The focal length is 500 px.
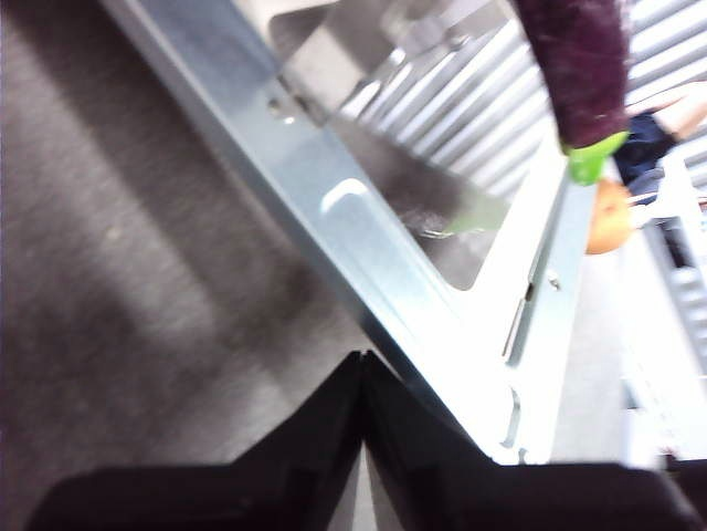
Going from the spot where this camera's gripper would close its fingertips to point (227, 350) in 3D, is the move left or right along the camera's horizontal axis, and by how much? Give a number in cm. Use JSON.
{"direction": "left", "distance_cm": 4.0}

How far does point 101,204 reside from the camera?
0.13 meters

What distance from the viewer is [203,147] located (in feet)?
0.52

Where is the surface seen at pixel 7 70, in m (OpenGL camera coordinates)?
(-0.084, 0.047, -0.119)

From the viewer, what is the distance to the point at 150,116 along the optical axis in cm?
14.7

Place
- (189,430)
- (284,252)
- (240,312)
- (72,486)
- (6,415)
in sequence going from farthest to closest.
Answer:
(284,252)
(240,312)
(189,430)
(6,415)
(72,486)

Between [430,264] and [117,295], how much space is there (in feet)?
0.25

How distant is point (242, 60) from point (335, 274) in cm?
4.7

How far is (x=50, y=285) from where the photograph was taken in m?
0.11

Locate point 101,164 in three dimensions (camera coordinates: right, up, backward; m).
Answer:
(-0.068, 0.026, -0.131)

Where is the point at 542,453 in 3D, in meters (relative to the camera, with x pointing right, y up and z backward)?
(0.048, -0.049, -0.133)

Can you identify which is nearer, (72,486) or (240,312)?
(72,486)

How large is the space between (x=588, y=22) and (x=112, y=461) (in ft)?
0.55

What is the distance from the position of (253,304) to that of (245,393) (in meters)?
0.03

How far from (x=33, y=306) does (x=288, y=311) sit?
2.95 inches

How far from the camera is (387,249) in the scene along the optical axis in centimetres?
11.3

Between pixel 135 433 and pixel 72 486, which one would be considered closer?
pixel 72 486

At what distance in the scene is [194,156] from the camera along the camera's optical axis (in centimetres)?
15.5

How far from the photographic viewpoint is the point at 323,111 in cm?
10.9

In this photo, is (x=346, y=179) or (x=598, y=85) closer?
(x=346, y=179)

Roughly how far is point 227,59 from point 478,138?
20.5 centimetres

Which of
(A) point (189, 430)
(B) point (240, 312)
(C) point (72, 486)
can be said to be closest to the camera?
(C) point (72, 486)

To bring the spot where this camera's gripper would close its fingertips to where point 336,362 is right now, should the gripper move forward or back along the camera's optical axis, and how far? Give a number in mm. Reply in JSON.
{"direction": "forward", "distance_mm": 56}

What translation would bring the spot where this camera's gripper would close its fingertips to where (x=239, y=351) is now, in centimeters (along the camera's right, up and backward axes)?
(-3.7, 0.5, -2.5)

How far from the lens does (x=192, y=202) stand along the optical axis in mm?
150

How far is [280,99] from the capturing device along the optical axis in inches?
4.16

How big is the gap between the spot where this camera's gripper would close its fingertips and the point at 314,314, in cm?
5.8
